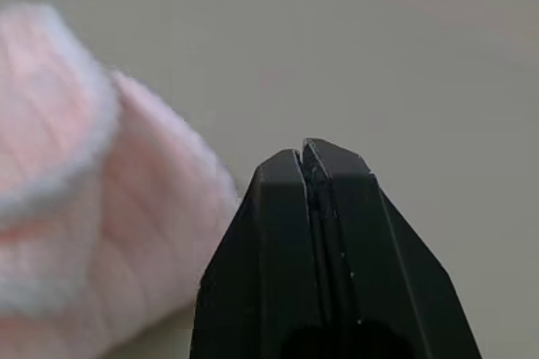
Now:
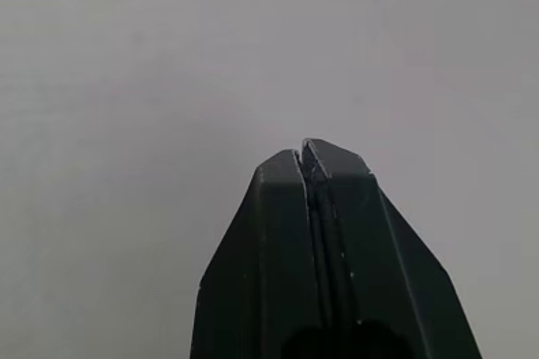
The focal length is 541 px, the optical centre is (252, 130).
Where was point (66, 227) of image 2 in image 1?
out of view
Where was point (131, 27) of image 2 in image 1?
hidden
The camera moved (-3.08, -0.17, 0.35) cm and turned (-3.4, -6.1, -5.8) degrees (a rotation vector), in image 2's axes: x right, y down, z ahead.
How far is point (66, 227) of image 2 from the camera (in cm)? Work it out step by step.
In image 1: out of view, so can't triangulate
Depth by eye ≈ 18.3 cm
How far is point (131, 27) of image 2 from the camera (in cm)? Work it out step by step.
In image 1: hidden, so can't triangulate
Depth by eye ≈ 29.4 cm
